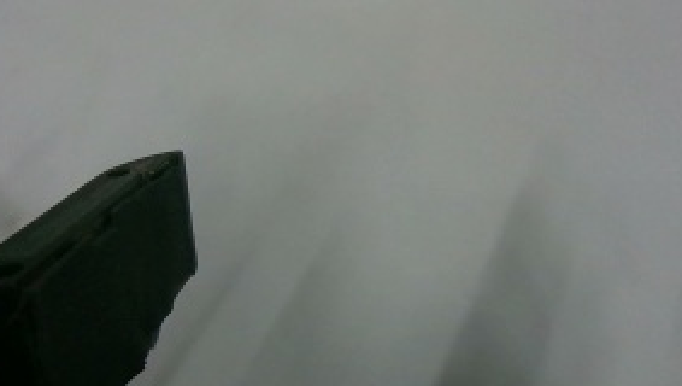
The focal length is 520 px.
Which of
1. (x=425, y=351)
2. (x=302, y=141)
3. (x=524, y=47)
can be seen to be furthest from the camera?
(x=524, y=47)

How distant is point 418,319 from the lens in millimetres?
135

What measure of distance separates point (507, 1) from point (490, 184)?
0.258 feet

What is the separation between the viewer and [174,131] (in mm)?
152

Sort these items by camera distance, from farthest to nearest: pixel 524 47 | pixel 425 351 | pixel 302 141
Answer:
pixel 524 47 → pixel 302 141 → pixel 425 351

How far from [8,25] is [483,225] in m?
0.152

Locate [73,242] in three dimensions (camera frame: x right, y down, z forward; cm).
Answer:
(-3.2, 0.6, 6.8)

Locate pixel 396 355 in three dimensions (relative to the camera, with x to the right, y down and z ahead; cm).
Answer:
(1.4, 4.0, 13.1)

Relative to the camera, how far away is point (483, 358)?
0.435 ft

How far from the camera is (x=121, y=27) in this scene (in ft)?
0.546

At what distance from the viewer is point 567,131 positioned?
16.4 cm

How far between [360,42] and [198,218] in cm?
7.7

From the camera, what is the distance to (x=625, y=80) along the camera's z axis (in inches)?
6.91

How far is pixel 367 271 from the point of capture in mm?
140

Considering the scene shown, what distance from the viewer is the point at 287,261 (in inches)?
5.48

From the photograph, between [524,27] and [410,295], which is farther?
[524,27]

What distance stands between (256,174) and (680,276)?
127 millimetres

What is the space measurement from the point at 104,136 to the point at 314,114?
0.058 meters

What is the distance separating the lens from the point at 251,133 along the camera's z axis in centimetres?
15.4

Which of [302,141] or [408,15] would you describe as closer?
[302,141]

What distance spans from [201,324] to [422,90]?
9.4 centimetres

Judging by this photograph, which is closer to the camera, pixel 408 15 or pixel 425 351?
pixel 425 351

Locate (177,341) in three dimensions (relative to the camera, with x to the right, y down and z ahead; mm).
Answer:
(-38, 34, 129)
